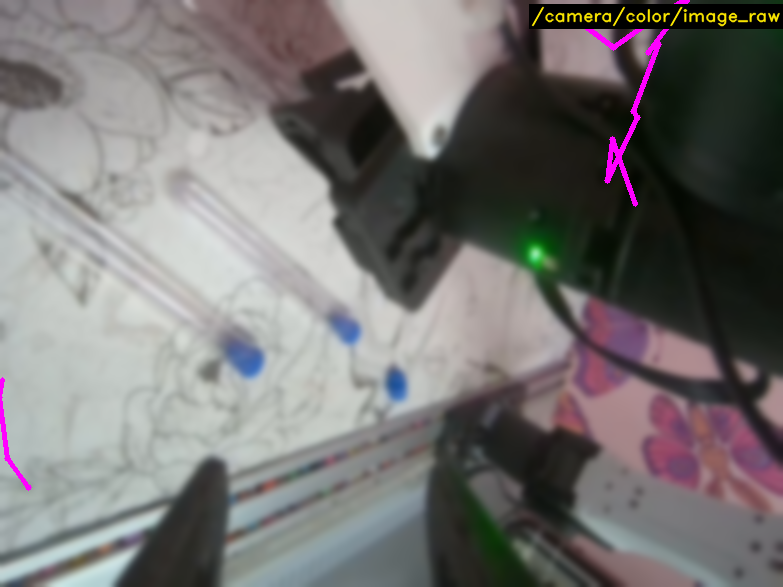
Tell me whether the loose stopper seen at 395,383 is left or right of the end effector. right
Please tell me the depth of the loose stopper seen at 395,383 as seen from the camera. 36.3 cm
